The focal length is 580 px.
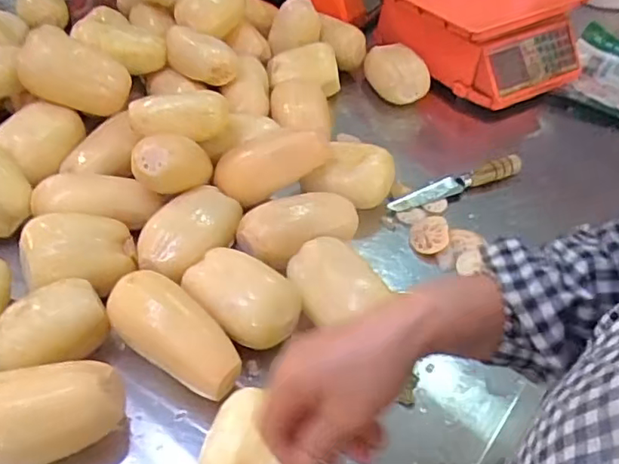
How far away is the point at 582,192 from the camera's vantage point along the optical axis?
840mm

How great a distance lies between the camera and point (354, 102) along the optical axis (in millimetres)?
952

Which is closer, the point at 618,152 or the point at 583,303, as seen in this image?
the point at 583,303

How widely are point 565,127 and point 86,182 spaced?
2.230 feet

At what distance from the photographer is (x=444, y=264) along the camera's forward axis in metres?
0.672

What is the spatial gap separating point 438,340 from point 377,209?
37.5cm

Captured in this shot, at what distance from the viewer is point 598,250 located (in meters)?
0.361

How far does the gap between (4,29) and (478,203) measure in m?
0.786

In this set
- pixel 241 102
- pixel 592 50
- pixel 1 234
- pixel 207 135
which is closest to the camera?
pixel 1 234

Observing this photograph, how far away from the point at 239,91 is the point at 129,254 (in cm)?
33.6

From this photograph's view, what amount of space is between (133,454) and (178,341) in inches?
3.93

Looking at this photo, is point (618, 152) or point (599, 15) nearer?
point (618, 152)

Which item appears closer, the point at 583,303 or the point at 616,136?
the point at 583,303

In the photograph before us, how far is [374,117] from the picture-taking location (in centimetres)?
95.5

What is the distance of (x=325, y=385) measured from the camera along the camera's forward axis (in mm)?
351

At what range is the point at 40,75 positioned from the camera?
741mm

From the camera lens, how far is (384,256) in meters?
0.681

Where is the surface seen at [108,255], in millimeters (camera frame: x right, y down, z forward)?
(-202, 24, 580)

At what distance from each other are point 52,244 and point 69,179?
11.7cm

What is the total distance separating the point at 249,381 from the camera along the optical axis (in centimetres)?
54.7

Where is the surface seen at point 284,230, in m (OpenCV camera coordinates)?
(-0.027, -0.002, 0.626)

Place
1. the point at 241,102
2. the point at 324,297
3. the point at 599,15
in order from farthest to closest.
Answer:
the point at 599,15, the point at 241,102, the point at 324,297

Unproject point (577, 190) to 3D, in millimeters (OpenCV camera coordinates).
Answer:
(379, -59, 840)
